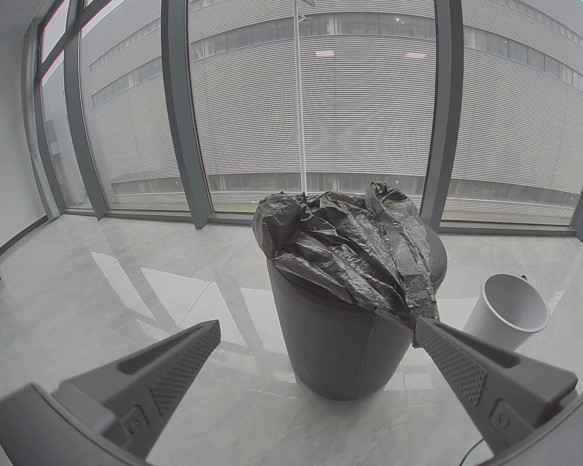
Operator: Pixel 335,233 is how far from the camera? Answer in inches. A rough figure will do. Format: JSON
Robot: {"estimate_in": 11}
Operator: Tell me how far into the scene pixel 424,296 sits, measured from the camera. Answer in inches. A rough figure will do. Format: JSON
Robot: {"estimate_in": 8}
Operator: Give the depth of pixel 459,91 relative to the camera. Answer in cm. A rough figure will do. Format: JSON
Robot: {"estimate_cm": 61}
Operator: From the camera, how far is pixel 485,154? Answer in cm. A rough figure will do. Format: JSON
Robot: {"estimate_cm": 77}
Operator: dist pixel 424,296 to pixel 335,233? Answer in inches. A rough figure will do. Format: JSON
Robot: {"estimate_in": 6}
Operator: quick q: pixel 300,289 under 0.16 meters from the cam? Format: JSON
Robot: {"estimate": false}
